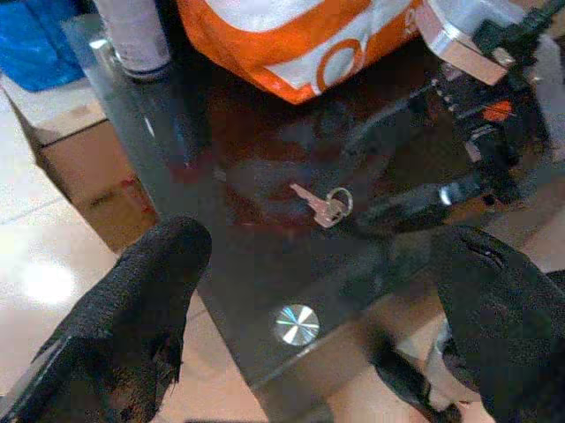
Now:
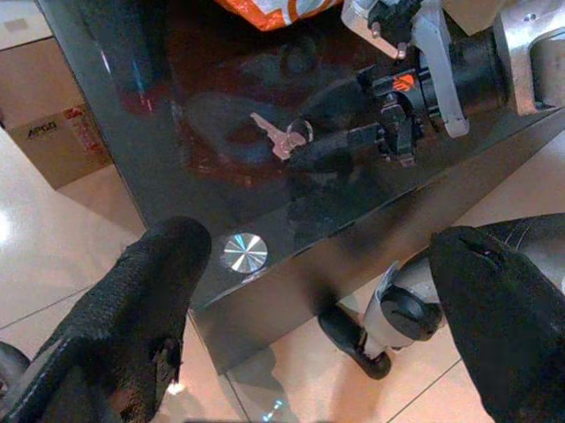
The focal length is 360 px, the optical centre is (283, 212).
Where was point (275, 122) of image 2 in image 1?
[315, 190]
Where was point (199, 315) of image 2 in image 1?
[259, 390]
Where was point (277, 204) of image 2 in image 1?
[324, 273]
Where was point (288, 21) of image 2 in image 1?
[317, 92]
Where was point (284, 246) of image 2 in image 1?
[336, 315]
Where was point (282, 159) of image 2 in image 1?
[325, 227]
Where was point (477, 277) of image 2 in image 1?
on the gripper
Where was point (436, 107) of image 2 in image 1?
moved
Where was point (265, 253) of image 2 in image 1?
[317, 326]
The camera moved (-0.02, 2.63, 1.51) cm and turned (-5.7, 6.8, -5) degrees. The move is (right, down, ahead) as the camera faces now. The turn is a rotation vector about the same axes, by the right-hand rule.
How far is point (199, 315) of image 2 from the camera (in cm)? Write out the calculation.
Match in image 1: (259, 390)
Lens distortion: small
With the camera's turn undone = (259, 390) rotated by (5.7, -6.8, 5) degrees = (204, 346)
Shift in y = 346 - 315 = 31 px
Pixels from centre = 346 - 212 = 134 px
Depth = (focal length * move down - pixels from centre * move ahead) / shift = (360 * 2.63 - 134 * 1.51) / 31 = (946.8 - 202.34) / 31 = 744.46 / 31 = 24.0 cm
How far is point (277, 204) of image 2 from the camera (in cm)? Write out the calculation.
Match in image 1: (324, 273)
Lens distortion: small
With the camera's turn undone = (324, 273) rotated by (5.7, -6.8, 5) degrees = (277, 238)
Shift in y = 238 - 204 = 34 px
Pixels from centre = 238 - 212 = 26 px
Depth = (focal length * move down - pixels from centre * move ahead) / shift = (360 * 2.63 - 26 * 1.51) / 34 = (946.8 - 39.26) / 34 = 907.54 / 34 = 26.7 cm
